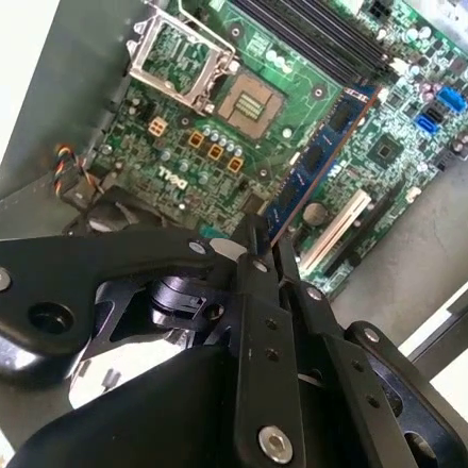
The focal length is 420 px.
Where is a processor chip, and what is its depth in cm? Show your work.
Location: (252, 103)
Opposite edges: (236, 127), (265, 83)
Apparent size = √((265 - 236)² + (127 - 83)²) = 53 px
Real size ≈ 4.0 cm
Depth = focal length × real size / apparent size = 420 × 4.0 / 53 = 31.7 cm
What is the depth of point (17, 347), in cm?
6.5
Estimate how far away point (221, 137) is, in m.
0.335
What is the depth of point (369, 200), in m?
0.343
